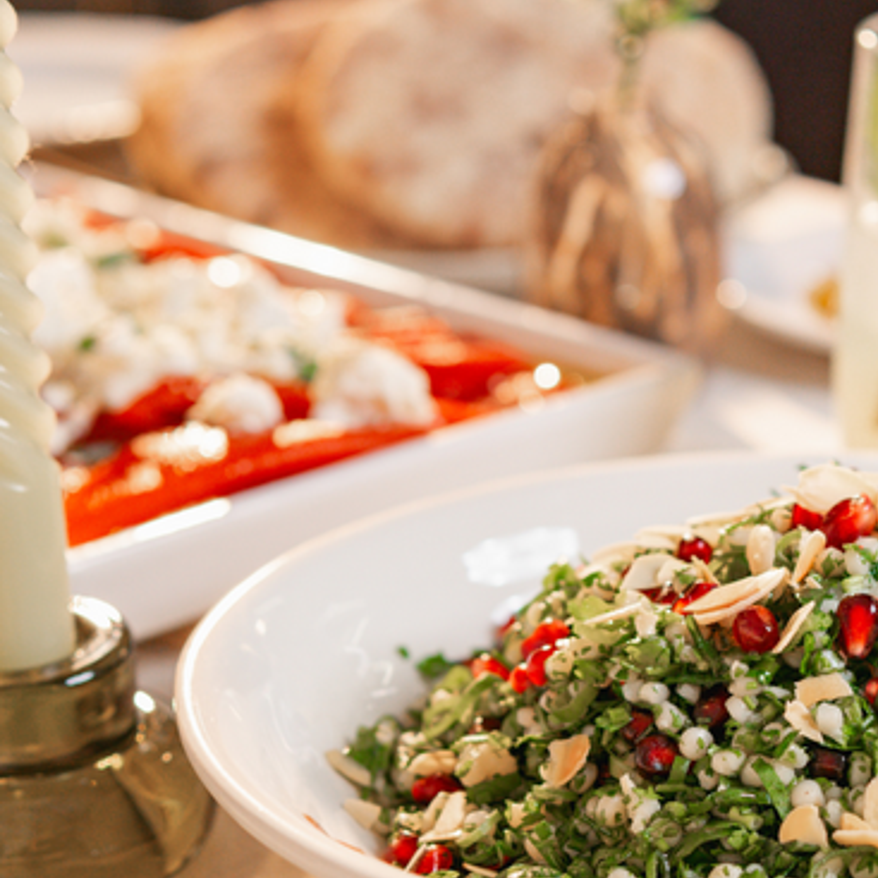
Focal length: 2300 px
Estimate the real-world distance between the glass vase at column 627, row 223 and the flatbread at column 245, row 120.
around 22.7 centimetres

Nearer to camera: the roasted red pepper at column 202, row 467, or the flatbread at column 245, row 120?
the roasted red pepper

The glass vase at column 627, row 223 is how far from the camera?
around 80.2 centimetres

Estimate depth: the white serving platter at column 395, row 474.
around 65.7 centimetres

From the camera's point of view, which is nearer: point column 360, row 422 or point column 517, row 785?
point column 517, row 785

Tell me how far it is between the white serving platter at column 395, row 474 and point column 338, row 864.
around 22.7 centimetres

